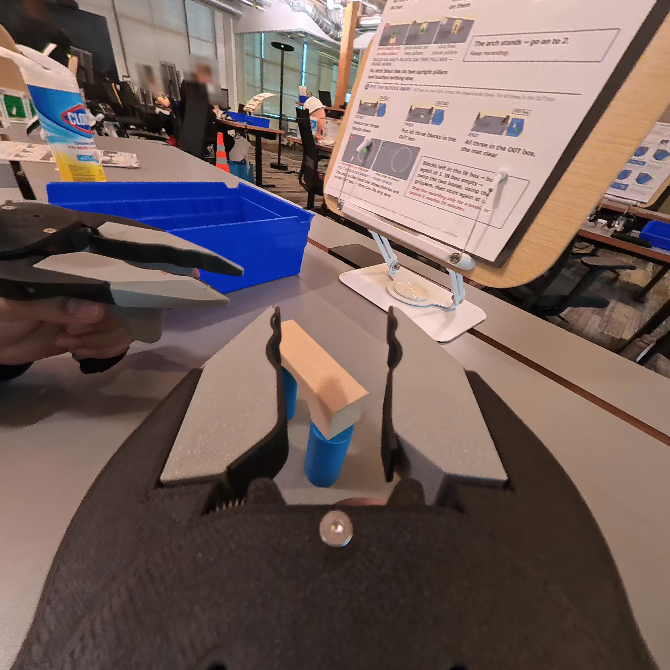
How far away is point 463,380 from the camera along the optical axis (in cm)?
8.8

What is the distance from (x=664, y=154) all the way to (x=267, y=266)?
2.77m

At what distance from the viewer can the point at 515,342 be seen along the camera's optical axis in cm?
42.6

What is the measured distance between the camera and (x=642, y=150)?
6.018 ft

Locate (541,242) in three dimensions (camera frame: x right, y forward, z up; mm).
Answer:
(195, 266, 88)

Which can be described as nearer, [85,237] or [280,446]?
[280,446]

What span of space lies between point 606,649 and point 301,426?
8.94 inches

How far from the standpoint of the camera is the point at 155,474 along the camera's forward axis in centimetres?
6.2

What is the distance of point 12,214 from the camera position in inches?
7.15

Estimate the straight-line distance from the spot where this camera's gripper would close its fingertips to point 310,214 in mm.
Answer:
337

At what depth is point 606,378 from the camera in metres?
0.39

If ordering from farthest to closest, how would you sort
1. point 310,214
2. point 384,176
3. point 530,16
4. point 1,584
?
point 310,214
point 384,176
point 530,16
point 1,584

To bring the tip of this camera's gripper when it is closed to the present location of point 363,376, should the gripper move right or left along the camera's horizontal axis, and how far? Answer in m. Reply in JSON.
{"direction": "right", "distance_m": 0.033}

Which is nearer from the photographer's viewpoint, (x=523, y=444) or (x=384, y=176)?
(x=523, y=444)

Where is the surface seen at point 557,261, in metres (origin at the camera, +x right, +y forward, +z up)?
(0.986, 1.244, 0.327)

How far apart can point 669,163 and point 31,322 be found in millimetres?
3002

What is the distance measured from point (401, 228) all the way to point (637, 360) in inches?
78.82

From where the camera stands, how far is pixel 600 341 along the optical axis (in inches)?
82.53

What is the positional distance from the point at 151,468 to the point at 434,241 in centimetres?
33.2

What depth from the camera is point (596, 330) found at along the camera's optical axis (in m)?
2.23

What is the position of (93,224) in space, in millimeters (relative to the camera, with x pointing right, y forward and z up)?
(-173, 202, 79)

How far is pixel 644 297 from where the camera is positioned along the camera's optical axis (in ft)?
10.09

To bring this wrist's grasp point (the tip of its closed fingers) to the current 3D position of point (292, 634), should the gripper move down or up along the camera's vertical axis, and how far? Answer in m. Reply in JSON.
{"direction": "down", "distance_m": 0.056}

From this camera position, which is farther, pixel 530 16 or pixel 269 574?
pixel 530 16

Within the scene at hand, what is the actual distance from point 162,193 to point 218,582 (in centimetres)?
55.7

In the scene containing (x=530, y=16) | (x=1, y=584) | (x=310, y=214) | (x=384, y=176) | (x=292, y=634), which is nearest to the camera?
(x=292, y=634)

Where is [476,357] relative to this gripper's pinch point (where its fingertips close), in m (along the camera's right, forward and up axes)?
(0.191, 0.228, -0.044)
